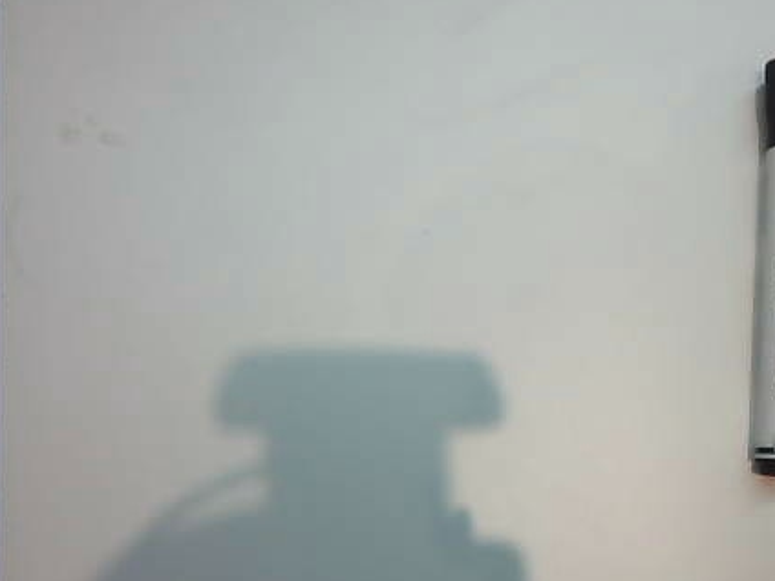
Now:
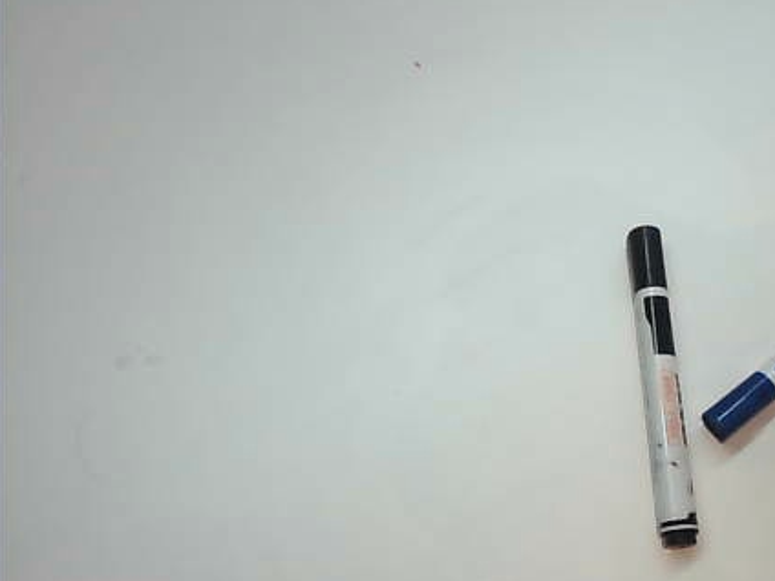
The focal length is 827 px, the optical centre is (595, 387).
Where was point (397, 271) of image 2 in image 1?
[455, 77]
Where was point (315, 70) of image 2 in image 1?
out of view
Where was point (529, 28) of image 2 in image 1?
out of view
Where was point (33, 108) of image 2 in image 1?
out of view
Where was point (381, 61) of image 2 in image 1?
out of view
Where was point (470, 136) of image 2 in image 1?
out of view
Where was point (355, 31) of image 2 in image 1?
out of view
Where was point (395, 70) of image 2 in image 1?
out of view
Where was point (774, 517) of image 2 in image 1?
out of view
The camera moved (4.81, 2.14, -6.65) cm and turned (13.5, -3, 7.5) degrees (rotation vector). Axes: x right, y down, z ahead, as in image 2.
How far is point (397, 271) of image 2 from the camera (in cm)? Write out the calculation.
Same point in image 1: (455, 77)
Lens distortion: small
With the camera's turn undone = (455, 77) rotated by (-13.5, 3, -7.5) degrees = (481, 302)
Shift in x = 481 − 397 = 84 px
Pixels from centre = 481 − 595 = -114 px
Depth = (focal length × move right − pixels from centre × move ahead) / shift = (827 × 4.81 − (-114) × (-6.65)) / 84 = (3977.87 − 758.1) / 84 = 3219.77 / 84 = 38.3 cm
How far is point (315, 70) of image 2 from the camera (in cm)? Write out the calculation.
Same point in image 1: out of view, so can't triangulate
Depth by eye ≈ 41.9 cm
